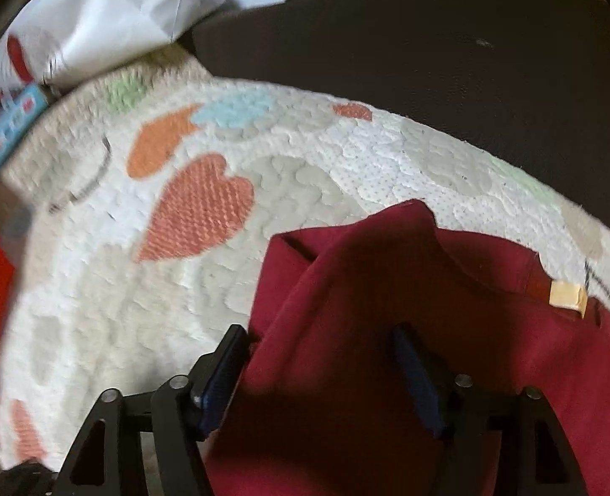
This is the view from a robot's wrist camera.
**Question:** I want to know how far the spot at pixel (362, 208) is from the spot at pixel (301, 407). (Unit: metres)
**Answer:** About 0.119 m, straight-line.

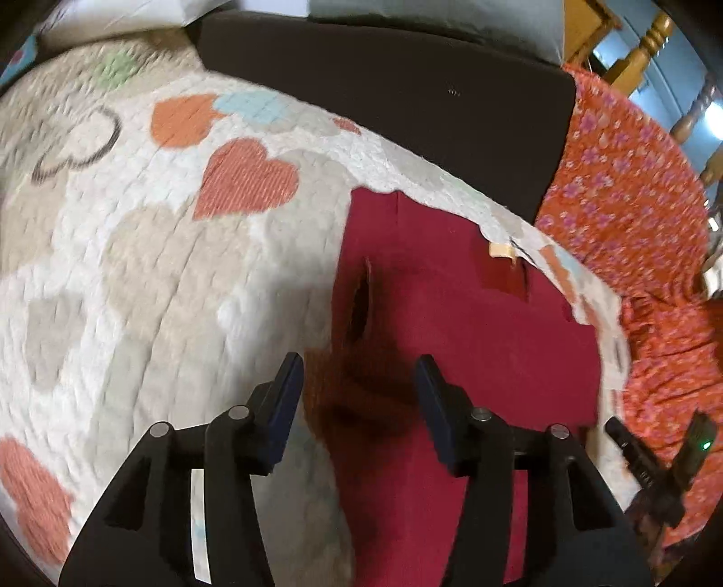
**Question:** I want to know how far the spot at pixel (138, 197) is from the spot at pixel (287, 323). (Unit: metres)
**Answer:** About 0.162 m, straight-line.

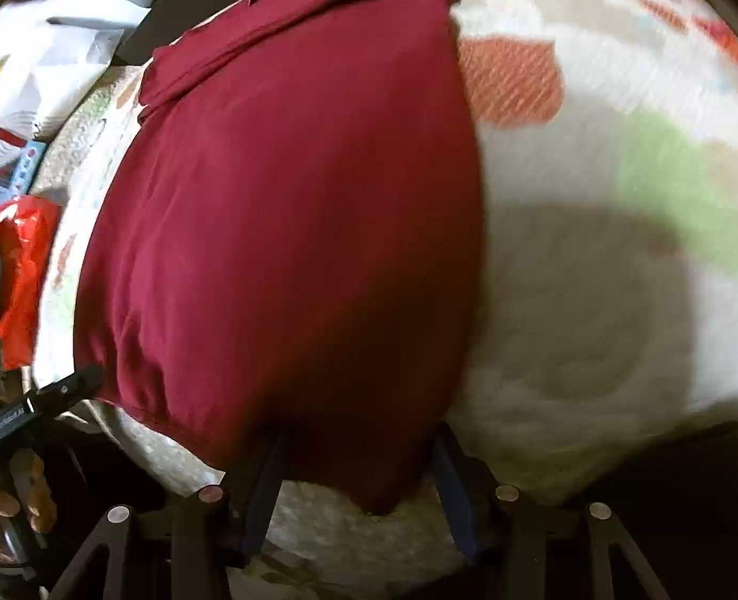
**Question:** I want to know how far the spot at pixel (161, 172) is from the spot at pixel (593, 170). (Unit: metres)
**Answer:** About 0.289 m, straight-line.

